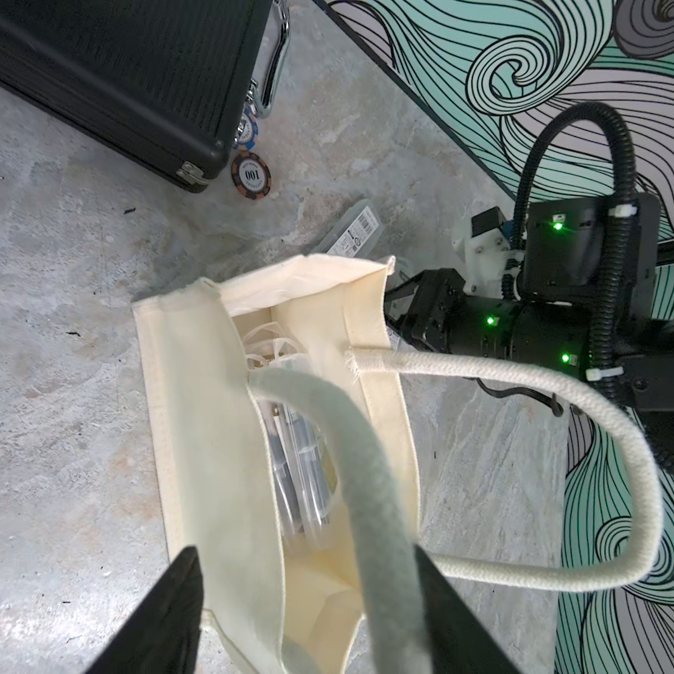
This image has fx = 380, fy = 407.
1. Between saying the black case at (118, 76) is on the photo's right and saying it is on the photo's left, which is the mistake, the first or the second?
The first.
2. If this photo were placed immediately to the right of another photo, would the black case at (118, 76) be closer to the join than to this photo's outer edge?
Yes.
